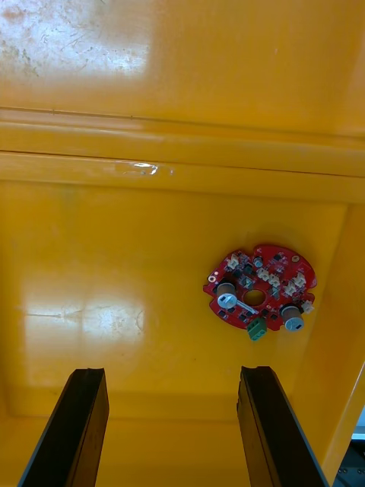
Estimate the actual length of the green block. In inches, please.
0.8 inches
